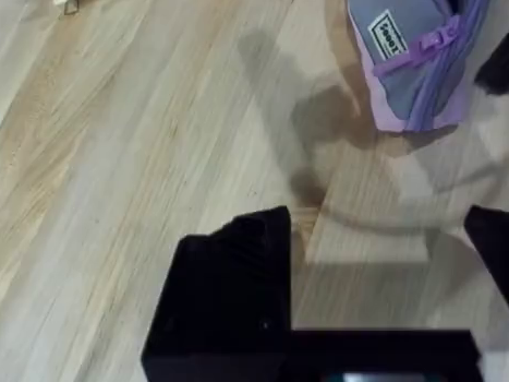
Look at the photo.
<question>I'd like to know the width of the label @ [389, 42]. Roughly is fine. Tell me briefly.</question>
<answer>2 cm</answer>
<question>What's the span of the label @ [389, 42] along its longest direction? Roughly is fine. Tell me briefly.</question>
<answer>That's around 3 cm.</answer>
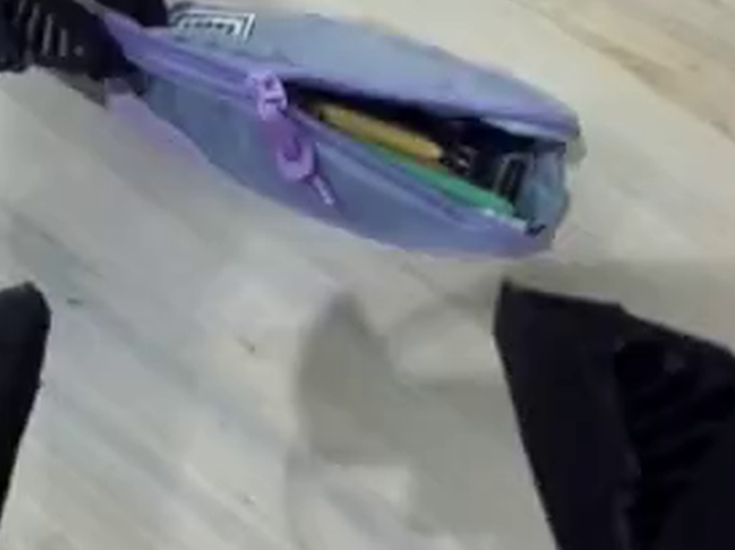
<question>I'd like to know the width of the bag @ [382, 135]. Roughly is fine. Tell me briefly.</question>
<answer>8 cm</answer>
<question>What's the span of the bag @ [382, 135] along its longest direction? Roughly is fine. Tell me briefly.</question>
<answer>That's around 19 cm.</answer>
